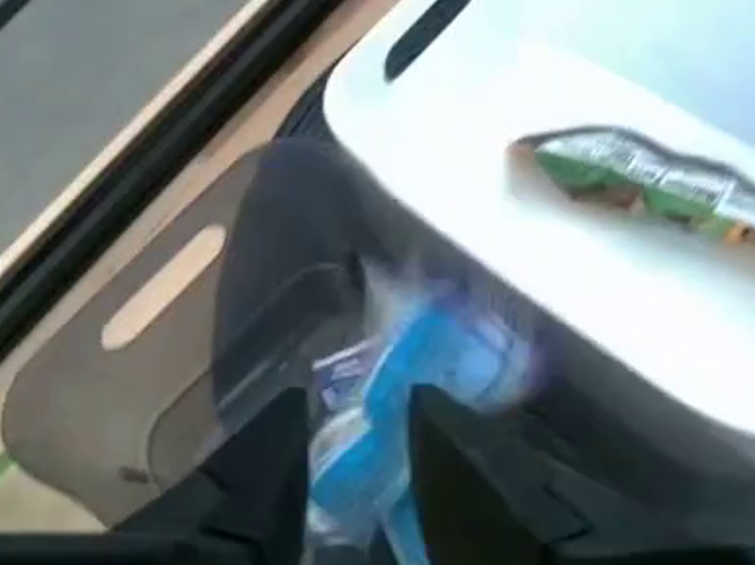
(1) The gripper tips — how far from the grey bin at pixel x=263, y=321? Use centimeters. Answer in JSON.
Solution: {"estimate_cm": 15.1}
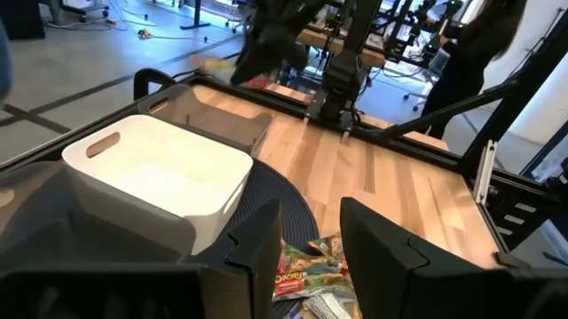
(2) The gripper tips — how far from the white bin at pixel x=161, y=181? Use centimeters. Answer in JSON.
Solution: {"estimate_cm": 37.7}
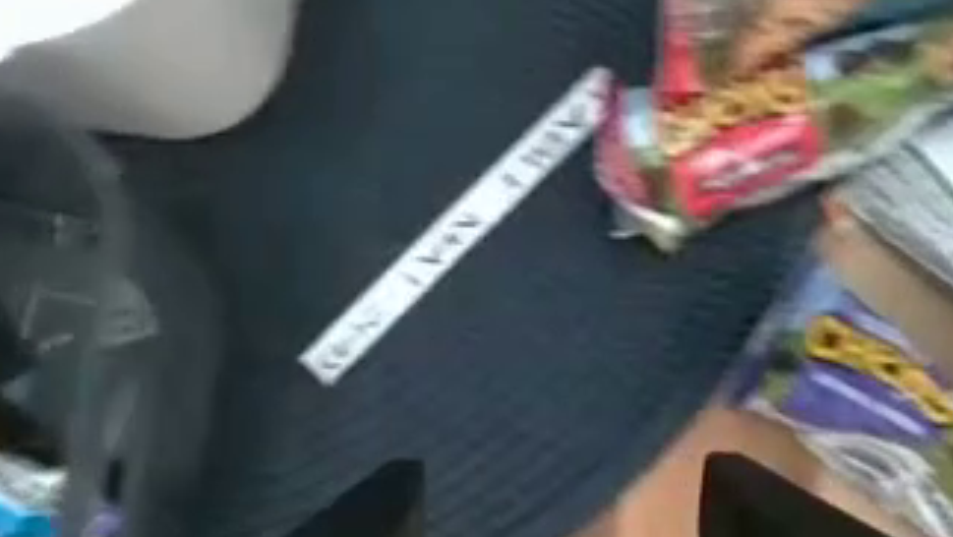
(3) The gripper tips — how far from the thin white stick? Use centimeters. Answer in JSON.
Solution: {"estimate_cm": 12.3}
